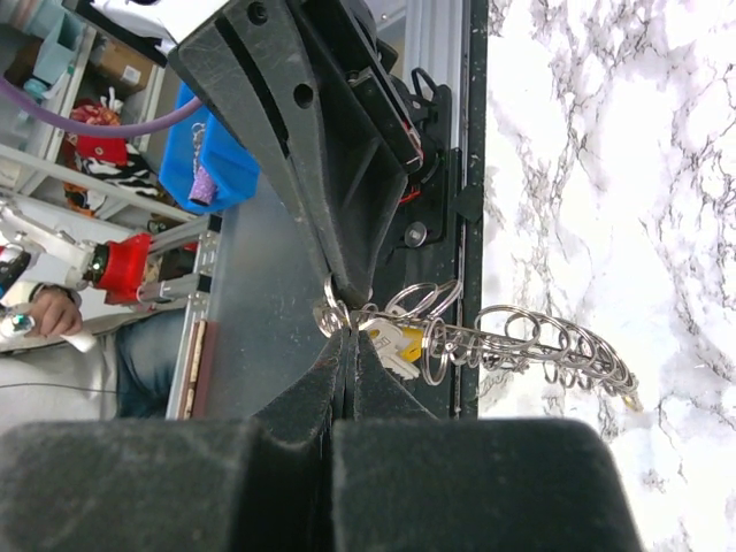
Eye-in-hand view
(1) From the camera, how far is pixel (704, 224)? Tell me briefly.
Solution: Roughly 33.3cm.
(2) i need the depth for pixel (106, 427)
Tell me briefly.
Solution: Roughly 3.4cm.
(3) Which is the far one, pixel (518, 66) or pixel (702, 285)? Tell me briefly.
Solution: Pixel (518, 66), I'd say.
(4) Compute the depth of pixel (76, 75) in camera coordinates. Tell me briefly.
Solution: Maybe 182.4cm.
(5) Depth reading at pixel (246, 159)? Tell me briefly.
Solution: Somewhere near 77.1cm.
